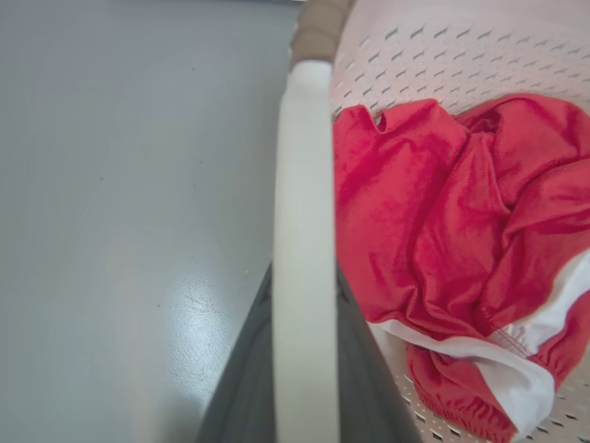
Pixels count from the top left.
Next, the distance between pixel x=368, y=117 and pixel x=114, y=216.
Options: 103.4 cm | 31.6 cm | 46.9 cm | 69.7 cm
31.6 cm

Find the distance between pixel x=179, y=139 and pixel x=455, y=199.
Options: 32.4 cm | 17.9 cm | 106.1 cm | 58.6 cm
32.4 cm

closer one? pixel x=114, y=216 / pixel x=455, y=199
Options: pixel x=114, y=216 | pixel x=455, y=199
pixel x=455, y=199

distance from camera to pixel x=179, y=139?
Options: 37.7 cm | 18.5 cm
37.7 cm

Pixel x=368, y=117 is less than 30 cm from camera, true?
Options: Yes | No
Yes

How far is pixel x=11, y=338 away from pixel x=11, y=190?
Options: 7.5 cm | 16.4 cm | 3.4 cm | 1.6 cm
16.4 cm

